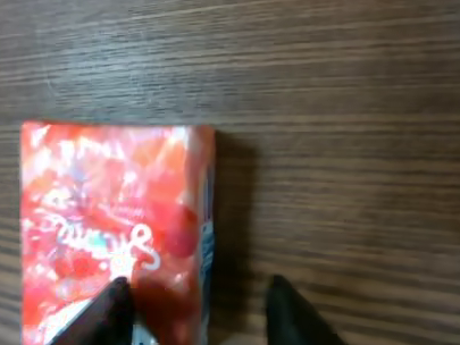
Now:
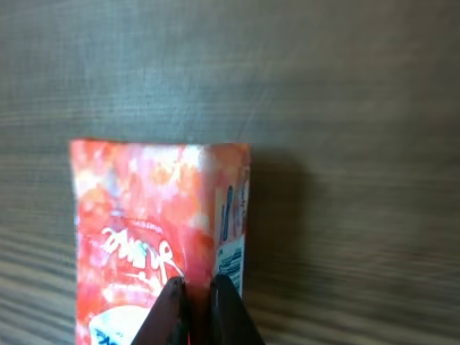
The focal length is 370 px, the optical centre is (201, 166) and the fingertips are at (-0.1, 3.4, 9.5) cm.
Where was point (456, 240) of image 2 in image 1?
[431, 185]
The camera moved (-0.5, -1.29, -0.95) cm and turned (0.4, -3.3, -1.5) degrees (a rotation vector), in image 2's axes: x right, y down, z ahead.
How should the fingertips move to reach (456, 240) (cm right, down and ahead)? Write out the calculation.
Match in image 1: (431, 185)
Lens distortion: small
Corrected for the turn = (431, 185) rotated by (-0.4, 3.3, 1.5) degrees = (461, 195)
Shift in y = 195 - 240 = -45 px
Pixels from centre = 195 - 166 = 29 px
Depth = (focal length * move down - pixels from centre * move ahead) / shift = (370 * (-1.29) - 29 * (-0.95)) / (-45) = (-477.3 - (-27.55)) / (-45) = -449.75 / (-45) = 10.0 cm
Right of the camera = (x - centre x) * depth / focal length = (456 - 201) * 10.0 / 370 = 6.9 cm
Down from the camera = (y - centre y) * depth / focal length = (240 - 166) * 10.0 / 370 = 2.0 cm
Offset = (right, down, depth) - fingertips = (6.9, 2.0, 10.0) - (-0.1, 3.4, 9.5) = (7.0, -1.4, 0.5) cm
Between the fingers? no
